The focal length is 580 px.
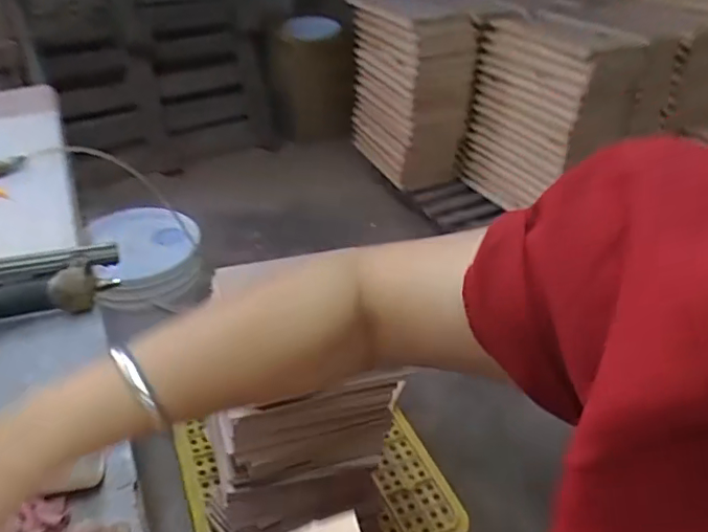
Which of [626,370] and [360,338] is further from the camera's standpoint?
[360,338]

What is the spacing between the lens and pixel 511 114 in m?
2.26

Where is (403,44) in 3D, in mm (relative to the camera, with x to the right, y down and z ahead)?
(167, -756, 2005)

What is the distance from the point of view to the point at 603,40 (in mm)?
2173

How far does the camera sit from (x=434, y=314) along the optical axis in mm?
362

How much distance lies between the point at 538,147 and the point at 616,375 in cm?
231.9

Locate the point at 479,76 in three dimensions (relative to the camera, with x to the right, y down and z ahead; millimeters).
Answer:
(439, -663, 2077)

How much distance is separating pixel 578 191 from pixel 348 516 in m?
0.16

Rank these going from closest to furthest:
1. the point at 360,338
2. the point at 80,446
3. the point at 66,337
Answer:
the point at 80,446
the point at 360,338
the point at 66,337

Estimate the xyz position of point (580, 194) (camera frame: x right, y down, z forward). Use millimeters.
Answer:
(91, -29, 240)

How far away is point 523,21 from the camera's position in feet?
7.31

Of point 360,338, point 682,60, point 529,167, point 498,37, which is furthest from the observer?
point 529,167

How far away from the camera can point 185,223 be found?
1361mm

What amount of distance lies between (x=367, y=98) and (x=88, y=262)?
5.608 feet

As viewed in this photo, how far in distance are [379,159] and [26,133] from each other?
137.5 cm

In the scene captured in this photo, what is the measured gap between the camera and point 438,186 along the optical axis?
2154mm

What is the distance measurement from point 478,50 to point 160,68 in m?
1.45

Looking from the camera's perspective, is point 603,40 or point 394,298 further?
point 603,40

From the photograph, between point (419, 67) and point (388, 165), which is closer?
point (419, 67)

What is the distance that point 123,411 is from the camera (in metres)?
0.32

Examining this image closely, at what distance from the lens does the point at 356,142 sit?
2298 mm

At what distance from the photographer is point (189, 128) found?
2630mm

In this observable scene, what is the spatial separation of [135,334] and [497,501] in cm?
92.2
